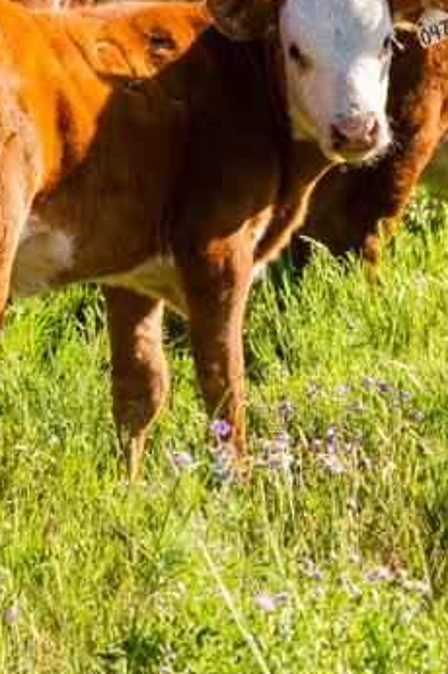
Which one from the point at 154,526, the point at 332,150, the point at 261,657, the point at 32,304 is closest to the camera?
the point at 261,657

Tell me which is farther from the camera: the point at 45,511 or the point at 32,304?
the point at 32,304

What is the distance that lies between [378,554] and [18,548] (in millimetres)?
1081

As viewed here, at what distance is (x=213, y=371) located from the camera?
11.8 m

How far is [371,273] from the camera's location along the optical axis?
1445 cm

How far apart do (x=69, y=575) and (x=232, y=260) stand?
9.28 ft

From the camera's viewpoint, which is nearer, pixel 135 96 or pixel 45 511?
pixel 45 511

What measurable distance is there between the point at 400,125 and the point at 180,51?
1.91 metres

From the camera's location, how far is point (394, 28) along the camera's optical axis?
41.7 ft

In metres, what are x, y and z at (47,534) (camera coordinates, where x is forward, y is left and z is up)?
(10.08, 0.46, -0.52)

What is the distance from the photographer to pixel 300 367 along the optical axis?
42.1ft

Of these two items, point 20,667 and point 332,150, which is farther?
point 332,150

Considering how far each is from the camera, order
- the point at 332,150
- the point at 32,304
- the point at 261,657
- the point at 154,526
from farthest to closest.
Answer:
the point at 32,304
the point at 332,150
the point at 154,526
the point at 261,657

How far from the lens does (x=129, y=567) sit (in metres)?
8.96

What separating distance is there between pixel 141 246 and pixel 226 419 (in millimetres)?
597

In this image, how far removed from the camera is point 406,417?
11.5 m

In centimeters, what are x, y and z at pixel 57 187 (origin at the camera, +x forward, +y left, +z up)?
(1109, 48, 43)

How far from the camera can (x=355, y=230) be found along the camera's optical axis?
14.7 m

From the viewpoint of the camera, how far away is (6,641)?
8842mm

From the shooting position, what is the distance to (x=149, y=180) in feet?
38.2

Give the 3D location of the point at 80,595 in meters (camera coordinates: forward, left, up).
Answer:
(9.13, 0.34, -0.62)

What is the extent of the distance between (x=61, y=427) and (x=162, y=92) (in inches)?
45.5

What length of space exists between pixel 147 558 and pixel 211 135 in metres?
3.03
